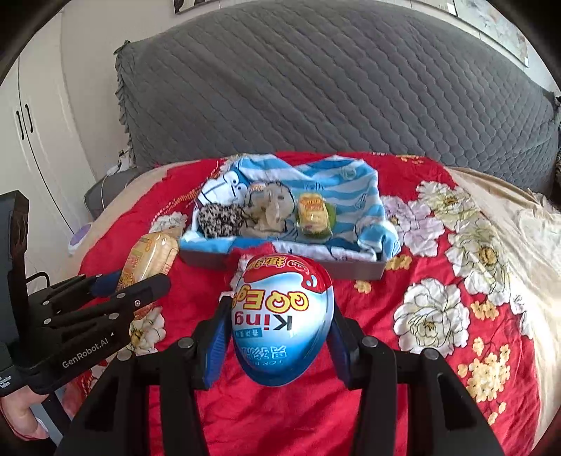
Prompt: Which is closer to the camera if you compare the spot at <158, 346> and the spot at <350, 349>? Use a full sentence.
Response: Looking at the spot at <158, 346> and the spot at <350, 349>, what sits nearer the lens is the spot at <350, 349>.

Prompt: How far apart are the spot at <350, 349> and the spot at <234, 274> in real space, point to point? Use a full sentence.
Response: The 3D distance between the spot at <350, 349> and the spot at <234, 274> comes to 22.2 cm.

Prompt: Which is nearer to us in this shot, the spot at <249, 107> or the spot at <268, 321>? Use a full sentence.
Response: Between the spot at <249, 107> and the spot at <268, 321>, the one that comes first in depth is the spot at <268, 321>.

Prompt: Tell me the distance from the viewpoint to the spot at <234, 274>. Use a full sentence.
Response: From where the picture was taken, the spot at <234, 274> is about 27.7 cm away.

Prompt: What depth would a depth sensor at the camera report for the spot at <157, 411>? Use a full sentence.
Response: The estimated depth of the spot at <157, 411> from the camera is 15.9 cm.

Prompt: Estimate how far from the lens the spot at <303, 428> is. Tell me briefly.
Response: The depth of the spot at <303, 428> is 14.5 cm.

